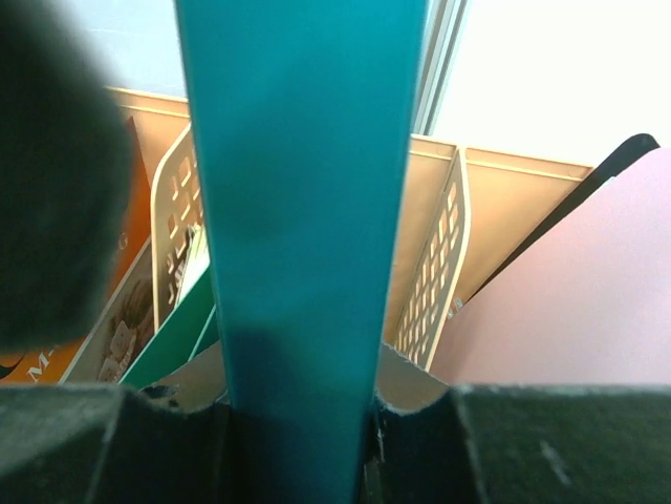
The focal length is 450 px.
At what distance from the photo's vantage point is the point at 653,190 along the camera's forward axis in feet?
0.728

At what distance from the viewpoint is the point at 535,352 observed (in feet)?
0.824

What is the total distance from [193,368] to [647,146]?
0.263 meters

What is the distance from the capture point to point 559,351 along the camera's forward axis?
0.772ft

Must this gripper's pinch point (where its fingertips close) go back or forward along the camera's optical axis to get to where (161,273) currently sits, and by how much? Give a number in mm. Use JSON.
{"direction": "forward", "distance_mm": 97}

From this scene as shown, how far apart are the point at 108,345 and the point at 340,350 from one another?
243 millimetres

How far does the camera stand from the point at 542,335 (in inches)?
9.82

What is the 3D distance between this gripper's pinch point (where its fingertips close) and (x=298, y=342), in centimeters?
8.6

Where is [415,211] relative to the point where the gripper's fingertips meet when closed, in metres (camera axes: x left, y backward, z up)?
(-0.068, -0.180, 0.046)

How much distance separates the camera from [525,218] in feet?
1.030

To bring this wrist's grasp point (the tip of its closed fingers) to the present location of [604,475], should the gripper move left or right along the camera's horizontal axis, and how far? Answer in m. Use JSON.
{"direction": "right", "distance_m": 0.030}

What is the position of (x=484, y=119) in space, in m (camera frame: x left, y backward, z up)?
(-0.173, -0.540, 0.155)

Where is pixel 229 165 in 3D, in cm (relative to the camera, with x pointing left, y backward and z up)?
(1.2, -5.2, 1.0)

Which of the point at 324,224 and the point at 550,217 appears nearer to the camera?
the point at 324,224

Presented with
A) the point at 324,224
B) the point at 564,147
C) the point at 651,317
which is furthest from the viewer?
the point at 564,147

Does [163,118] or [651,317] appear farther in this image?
[163,118]

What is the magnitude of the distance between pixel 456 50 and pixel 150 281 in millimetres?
428

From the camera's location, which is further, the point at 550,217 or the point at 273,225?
the point at 550,217

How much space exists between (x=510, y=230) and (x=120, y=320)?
0.867 feet

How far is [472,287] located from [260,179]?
1.074 feet

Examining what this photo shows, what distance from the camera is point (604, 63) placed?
422 mm

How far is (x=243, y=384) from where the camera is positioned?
69 mm

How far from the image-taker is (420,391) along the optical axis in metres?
0.076

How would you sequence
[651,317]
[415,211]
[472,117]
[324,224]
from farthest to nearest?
[472,117]
[415,211]
[651,317]
[324,224]

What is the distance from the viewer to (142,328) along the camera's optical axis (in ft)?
0.968

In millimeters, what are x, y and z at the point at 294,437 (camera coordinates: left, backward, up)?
(7, -75, -31)

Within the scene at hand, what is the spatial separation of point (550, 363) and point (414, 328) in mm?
104
